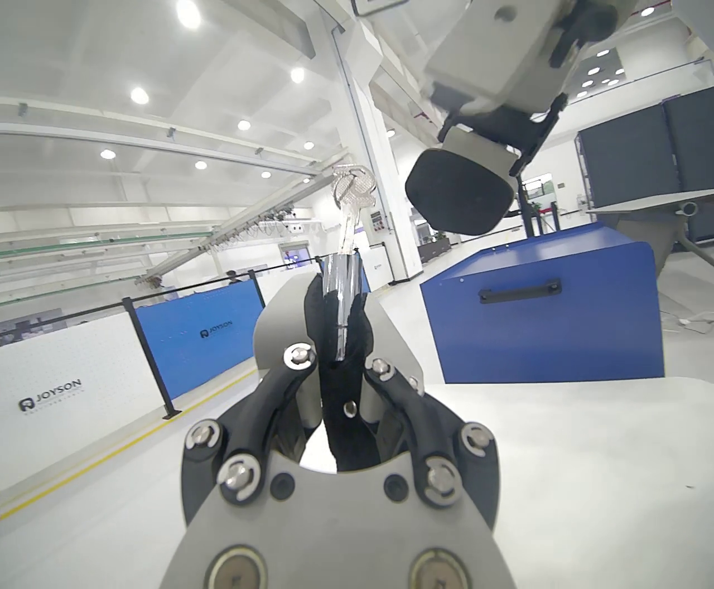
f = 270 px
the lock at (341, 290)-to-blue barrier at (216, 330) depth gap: 3.15 meters
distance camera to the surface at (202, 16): 2.87 meters
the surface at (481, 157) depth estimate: 0.14 meters
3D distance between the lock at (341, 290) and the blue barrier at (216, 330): 3.52 meters
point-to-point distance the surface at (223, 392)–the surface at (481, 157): 3.21 meters
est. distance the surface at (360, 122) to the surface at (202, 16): 2.97 meters
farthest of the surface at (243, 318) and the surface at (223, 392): the surface at (243, 318)
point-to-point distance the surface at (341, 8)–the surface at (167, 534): 6.25 meters
